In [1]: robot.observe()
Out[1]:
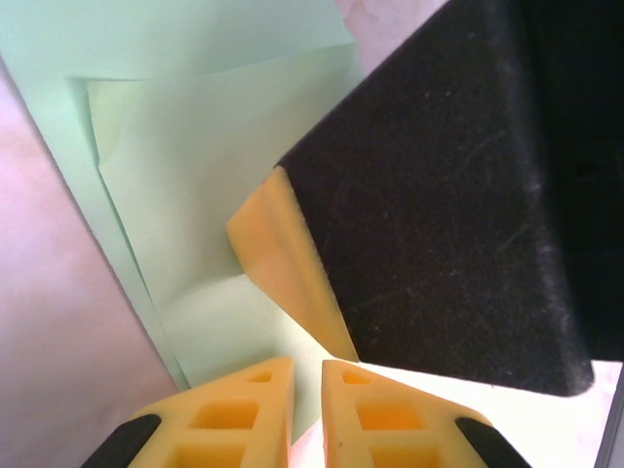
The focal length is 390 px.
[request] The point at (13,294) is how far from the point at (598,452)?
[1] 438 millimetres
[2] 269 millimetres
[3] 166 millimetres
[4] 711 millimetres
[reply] 2
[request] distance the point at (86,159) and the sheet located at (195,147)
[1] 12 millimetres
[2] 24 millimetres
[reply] 2
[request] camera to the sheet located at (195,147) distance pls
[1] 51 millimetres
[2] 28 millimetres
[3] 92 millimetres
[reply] 3
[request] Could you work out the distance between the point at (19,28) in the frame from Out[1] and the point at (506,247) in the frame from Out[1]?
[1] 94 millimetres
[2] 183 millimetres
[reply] 1
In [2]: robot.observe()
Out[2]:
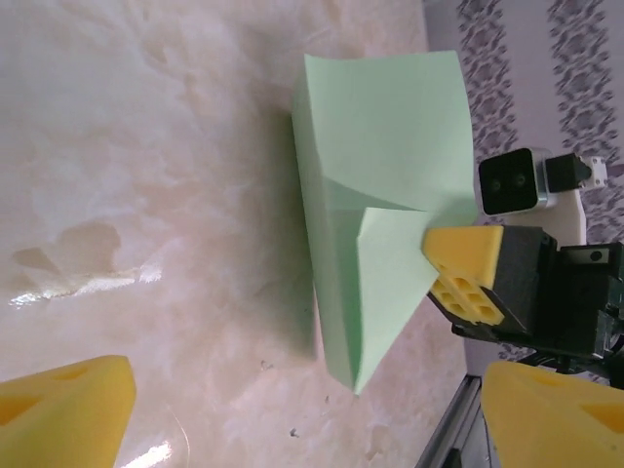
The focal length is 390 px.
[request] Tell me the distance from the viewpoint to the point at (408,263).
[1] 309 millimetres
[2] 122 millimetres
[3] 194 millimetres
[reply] 3
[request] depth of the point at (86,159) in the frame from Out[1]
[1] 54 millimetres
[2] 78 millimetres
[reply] 2
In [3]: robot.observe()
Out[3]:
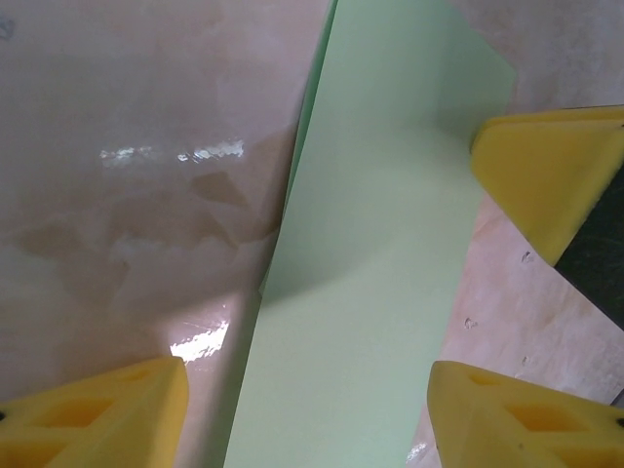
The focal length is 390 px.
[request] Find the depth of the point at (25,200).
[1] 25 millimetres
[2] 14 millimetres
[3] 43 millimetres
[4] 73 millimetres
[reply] 4
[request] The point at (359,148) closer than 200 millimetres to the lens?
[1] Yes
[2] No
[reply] 1
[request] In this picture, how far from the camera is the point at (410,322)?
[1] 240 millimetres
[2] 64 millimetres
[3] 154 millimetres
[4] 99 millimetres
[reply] 3
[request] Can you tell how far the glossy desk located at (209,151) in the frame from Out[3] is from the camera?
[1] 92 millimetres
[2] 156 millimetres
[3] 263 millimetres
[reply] 1
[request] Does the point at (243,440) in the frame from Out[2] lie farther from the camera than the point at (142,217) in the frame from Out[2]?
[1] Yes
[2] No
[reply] 1
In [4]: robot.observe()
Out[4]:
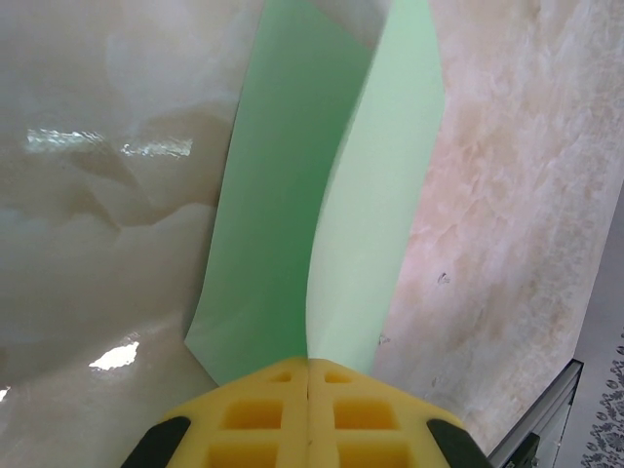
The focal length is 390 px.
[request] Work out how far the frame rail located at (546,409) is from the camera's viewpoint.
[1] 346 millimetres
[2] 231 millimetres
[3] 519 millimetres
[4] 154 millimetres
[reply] 3
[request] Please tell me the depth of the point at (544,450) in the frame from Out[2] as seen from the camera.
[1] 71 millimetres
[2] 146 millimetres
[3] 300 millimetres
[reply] 1
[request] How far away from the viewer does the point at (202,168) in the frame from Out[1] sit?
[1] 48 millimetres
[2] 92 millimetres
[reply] 2
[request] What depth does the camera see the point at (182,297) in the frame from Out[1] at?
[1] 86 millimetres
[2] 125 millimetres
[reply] 1
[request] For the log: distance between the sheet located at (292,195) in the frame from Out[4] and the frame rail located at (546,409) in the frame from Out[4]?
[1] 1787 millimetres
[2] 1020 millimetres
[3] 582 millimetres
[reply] 3
